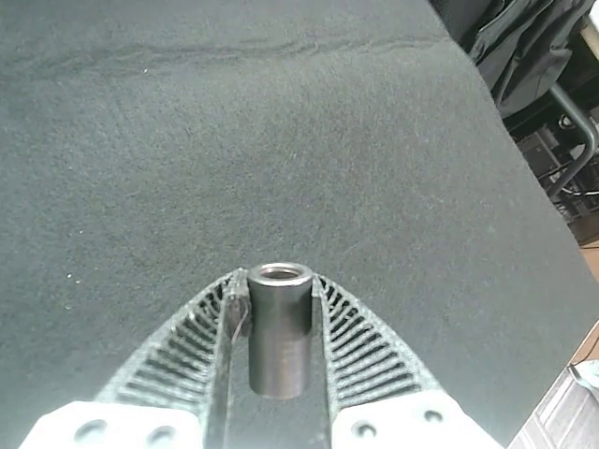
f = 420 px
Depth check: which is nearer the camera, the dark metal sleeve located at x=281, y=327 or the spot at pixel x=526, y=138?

The dark metal sleeve located at x=281, y=327

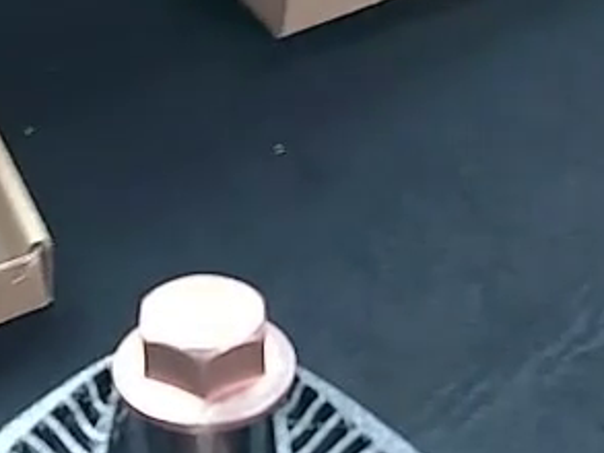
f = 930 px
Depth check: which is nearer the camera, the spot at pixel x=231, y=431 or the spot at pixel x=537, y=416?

The spot at pixel x=231, y=431

